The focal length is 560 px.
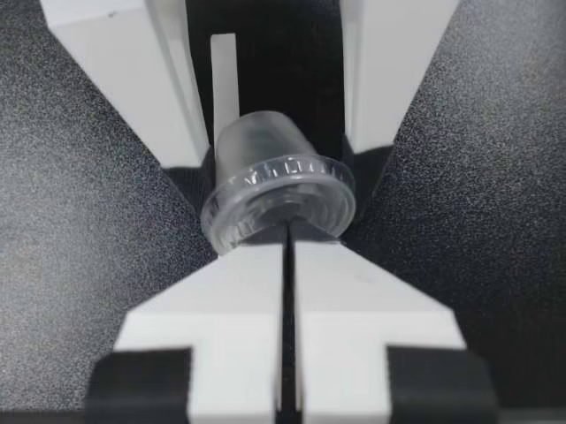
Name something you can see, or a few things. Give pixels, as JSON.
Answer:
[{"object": "clear round lid", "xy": [279, 200]}]

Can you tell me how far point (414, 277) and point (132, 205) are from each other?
3.74 inches

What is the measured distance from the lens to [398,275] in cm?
18.0

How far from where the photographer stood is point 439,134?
18.9cm

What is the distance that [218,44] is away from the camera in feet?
0.647

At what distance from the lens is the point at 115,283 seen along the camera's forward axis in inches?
7.17

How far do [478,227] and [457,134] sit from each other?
32 millimetres

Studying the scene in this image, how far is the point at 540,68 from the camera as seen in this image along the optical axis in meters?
0.193

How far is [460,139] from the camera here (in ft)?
0.618

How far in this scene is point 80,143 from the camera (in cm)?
19.2

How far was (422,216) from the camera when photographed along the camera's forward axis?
18.4 centimetres

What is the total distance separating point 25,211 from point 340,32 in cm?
12.4

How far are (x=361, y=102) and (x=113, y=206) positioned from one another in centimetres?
10.2

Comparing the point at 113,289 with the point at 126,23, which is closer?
the point at 126,23

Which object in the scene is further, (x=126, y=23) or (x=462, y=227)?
(x=462, y=227)

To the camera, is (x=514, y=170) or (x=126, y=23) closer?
(x=126, y=23)

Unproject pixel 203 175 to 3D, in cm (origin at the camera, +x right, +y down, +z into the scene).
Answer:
(-1.8, -1.1, 13.4)

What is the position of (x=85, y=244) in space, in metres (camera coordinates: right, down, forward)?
(-0.064, 0.008, 0.185)
